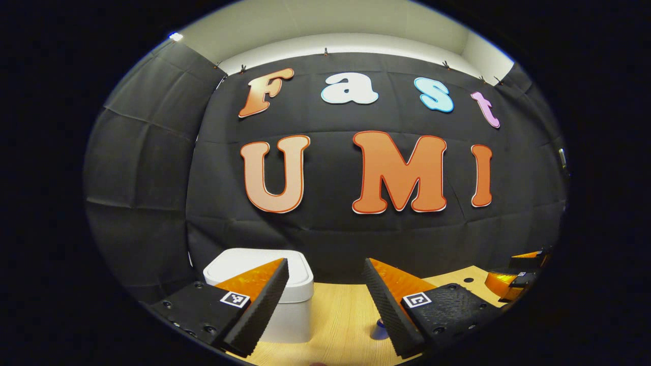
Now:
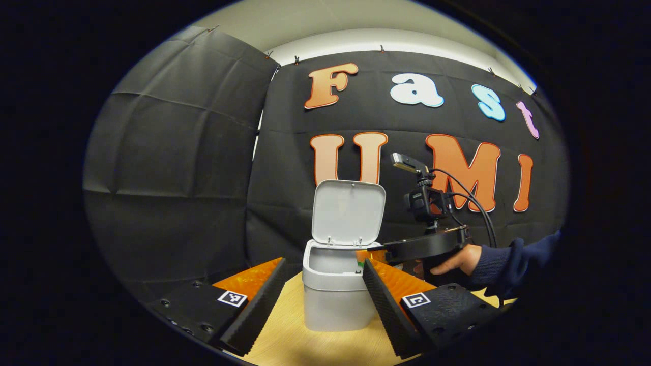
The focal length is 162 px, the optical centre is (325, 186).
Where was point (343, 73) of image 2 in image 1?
[279, 79]
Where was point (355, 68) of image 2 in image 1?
[291, 73]
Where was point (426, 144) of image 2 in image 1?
[354, 143]
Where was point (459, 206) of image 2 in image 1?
[399, 207]
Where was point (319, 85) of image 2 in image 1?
[254, 93]
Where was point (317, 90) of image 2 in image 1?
[251, 98]
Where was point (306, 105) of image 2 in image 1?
[240, 114]
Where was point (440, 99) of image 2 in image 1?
[374, 95]
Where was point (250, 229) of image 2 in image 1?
[192, 240]
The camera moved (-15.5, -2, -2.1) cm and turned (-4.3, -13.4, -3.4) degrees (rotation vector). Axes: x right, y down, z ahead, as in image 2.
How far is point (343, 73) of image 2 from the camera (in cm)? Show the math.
Match in image 1: (279, 79)
Lens distortion: too large to triangulate
Depth by eye ≈ 69.7 cm
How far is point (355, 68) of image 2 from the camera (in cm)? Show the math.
Match in image 1: (291, 73)
Lens distortion: too large to triangulate
Depth by eye ≈ 67.3 cm
